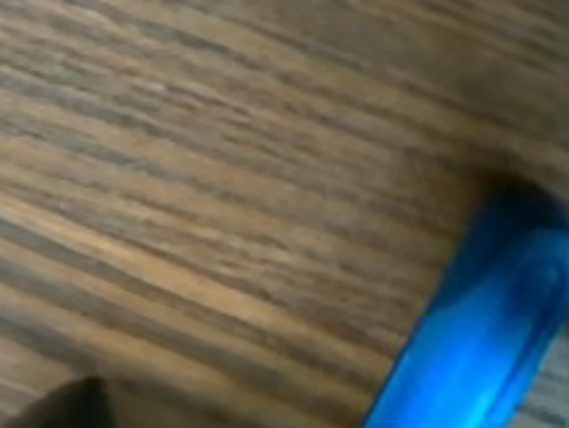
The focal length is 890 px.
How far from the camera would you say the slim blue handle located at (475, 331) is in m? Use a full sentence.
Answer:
Along the camera's viewing axis, the slim blue handle located at (475, 331) is 0.084 meters out.
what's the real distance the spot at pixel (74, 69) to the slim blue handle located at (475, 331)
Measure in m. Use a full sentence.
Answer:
The 3D distance between the spot at pixel (74, 69) and the slim blue handle located at (475, 331) comes to 0.044 meters.
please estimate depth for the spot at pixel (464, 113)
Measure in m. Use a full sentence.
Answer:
The spot at pixel (464, 113) is at a depth of 0.080 meters.
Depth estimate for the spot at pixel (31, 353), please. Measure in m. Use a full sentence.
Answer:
The picture puts the spot at pixel (31, 353) at a depth of 0.099 meters.
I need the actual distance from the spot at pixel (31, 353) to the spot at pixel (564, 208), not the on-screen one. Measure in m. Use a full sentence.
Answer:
The Euclidean distance from the spot at pixel (31, 353) to the spot at pixel (564, 208) measures 0.057 meters.
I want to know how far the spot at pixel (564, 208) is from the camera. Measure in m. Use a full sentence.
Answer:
The camera is separated from the spot at pixel (564, 208) by 0.084 meters.
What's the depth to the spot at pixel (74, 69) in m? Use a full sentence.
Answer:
In camera coordinates, the spot at pixel (74, 69) has a depth of 0.082 meters.
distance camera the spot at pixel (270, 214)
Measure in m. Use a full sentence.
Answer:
In camera coordinates, the spot at pixel (270, 214) has a depth of 0.088 meters.
